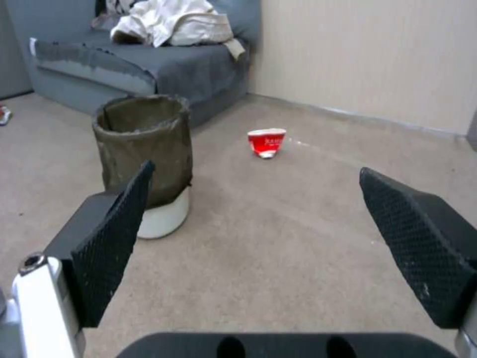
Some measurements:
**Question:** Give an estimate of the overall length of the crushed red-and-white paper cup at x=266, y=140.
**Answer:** In the real world, the longest dimension of the crushed red-and-white paper cup at x=266, y=140 is about 13.5 cm.

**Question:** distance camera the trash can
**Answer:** In camera coordinates, the trash can has a depth of 58.7 cm.

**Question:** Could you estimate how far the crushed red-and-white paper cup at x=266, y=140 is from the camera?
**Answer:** Judging by eye, the crushed red-and-white paper cup at x=266, y=140 is 102.6 cm from the camera.

